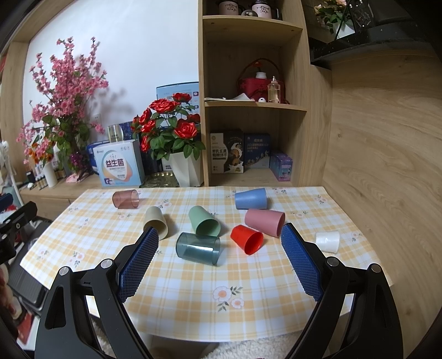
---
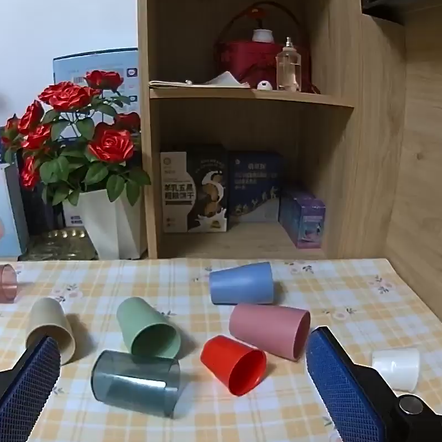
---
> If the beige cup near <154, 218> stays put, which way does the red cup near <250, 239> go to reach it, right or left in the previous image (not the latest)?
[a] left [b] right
[a] left
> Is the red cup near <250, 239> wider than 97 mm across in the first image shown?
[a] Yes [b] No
[b] No
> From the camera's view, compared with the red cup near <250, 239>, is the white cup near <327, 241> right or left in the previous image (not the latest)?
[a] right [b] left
[a] right
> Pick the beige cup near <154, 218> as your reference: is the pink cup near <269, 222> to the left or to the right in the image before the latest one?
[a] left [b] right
[b] right
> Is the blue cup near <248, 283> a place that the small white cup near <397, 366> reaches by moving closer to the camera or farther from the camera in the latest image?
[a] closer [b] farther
[b] farther
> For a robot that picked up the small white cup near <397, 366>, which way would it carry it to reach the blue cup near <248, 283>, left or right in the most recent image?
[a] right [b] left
[b] left
